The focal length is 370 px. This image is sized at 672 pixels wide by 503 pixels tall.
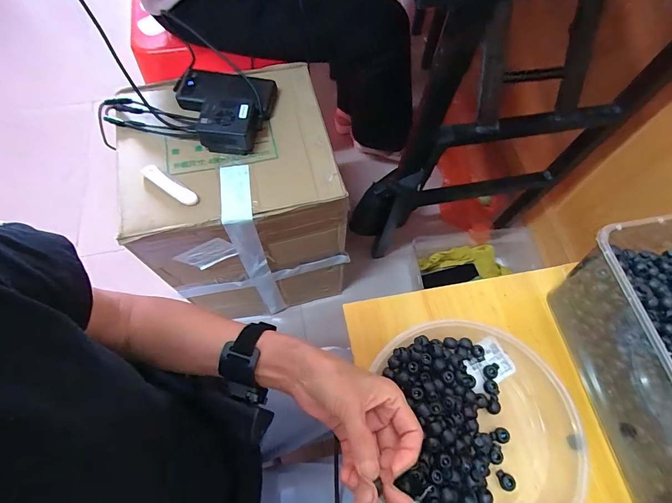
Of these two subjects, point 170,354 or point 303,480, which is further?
point 303,480

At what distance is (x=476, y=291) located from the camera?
0.473 meters

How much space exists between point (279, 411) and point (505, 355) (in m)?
0.308

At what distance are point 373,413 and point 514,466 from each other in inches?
8.04

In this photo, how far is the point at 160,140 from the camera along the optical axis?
1.848ft

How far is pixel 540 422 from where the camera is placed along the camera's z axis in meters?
0.413

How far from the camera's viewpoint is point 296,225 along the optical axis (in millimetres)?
592

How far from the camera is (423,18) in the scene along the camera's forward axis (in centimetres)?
125.1

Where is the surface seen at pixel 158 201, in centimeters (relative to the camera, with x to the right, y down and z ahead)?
(-25.2, -7.1, 52.0)

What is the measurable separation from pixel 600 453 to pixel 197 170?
61.7cm

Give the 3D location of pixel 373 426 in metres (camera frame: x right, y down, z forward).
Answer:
(0.032, 0.150, 0.312)

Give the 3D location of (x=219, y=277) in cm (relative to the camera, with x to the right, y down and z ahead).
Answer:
(-21.8, 4.8, 68.5)

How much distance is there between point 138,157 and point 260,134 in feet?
0.602

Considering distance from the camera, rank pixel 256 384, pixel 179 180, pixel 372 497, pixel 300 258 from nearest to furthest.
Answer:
pixel 372 497, pixel 256 384, pixel 179 180, pixel 300 258

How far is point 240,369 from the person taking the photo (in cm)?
33.5

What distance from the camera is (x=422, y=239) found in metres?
0.964

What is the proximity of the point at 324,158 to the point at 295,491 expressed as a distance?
46.5 cm

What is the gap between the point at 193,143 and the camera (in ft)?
1.856

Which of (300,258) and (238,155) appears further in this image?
(300,258)

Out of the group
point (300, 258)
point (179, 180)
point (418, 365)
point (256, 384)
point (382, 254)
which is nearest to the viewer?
point (256, 384)

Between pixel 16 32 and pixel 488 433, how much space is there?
5.054 ft

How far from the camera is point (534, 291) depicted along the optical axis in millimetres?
484

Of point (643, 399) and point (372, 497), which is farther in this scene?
point (643, 399)
